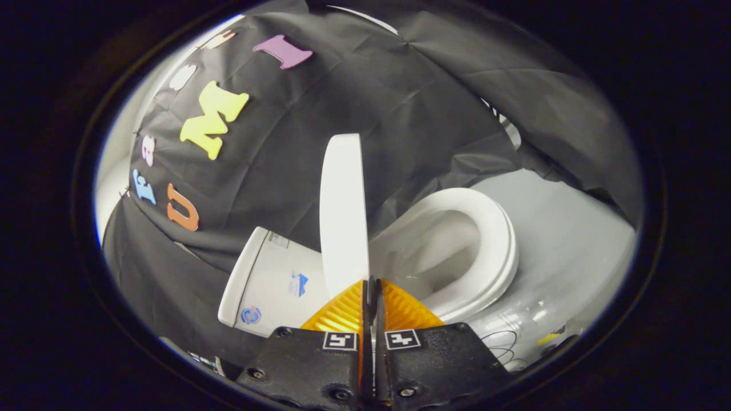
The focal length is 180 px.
Which is the far one, the surface at (392, 102) or the surface at (300, 331)? The surface at (392, 102)
Please identify which of the surface at (308, 328) and the surface at (312, 104) is nearest the camera. The surface at (308, 328)
The surface at (320, 157) from the surface at (300, 331), distance? A rough figure will do. Say it as you would aloud. Thirty-two inches
Camera distance of the surface at (408, 325)? A rough figure will do. Say it as you would aloud. Three inches
depth from camera for the surface at (320, 157)
A rough figure will do. Say it as you would aloud. Thirty-one inches
